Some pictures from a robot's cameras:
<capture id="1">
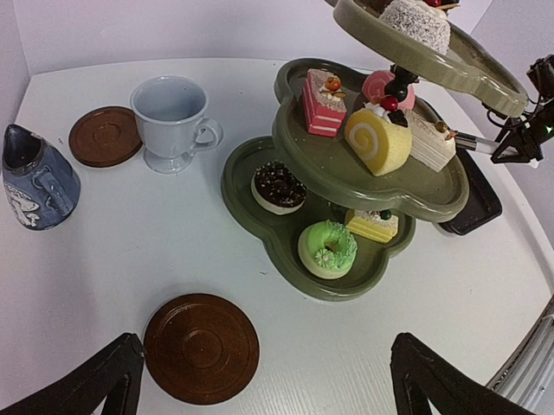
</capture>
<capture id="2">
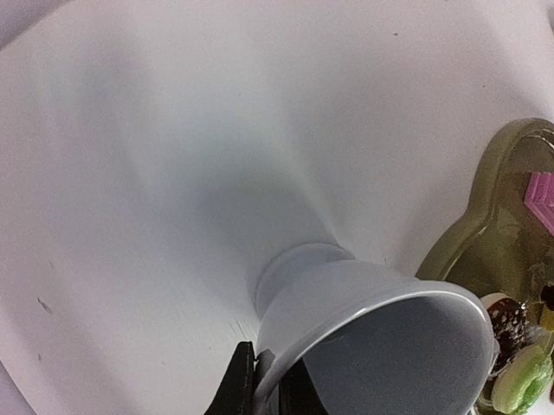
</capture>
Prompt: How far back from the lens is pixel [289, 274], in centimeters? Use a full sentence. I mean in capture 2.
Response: The picture puts pixel [289, 274] at a depth of 15.8 centimetres.

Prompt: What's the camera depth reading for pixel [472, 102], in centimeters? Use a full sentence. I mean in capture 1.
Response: Pixel [472, 102] sits 75.1 centimetres from the camera.

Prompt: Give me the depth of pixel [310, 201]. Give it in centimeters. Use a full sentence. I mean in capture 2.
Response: The range from the camera to pixel [310, 201] is 16.1 centimetres.

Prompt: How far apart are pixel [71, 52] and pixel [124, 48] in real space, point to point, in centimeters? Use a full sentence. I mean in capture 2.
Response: Pixel [124, 48] lies at a distance from pixel [71, 52] of about 4.2 centimetres.

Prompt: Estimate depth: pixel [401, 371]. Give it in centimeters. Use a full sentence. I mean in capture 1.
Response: From the lens, pixel [401, 371] is about 8.3 centimetres away.

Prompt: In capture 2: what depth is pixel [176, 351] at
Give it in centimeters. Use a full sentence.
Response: From the lens, pixel [176, 351] is about 16.0 centimetres away.

